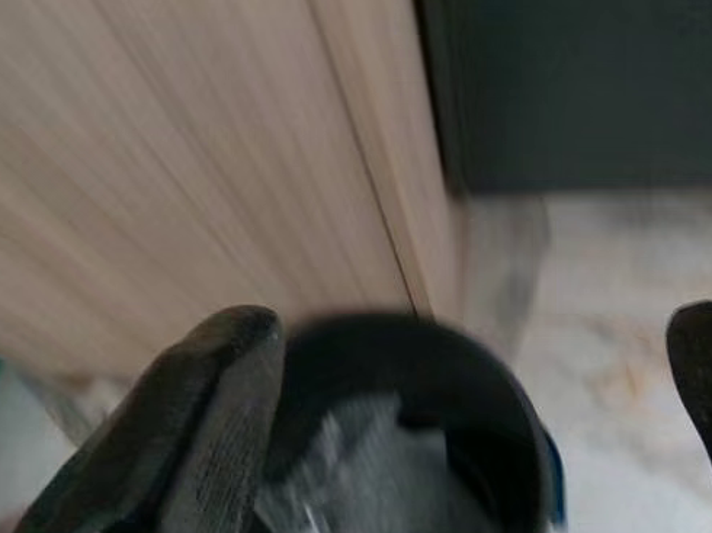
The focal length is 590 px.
depth reading for point [513, 275] (mm): 827
depth reading for point [471, 44] (mm): 501
depth reading for point [131, 221] (mm): 493
depth reading for point [50, 217] (mm): 495
depth reading for point [699, 372] (mm): 87
depth reading for point [205, 360] (mm): 74
point [471, 44] → point [131, 221] length (mm): 320
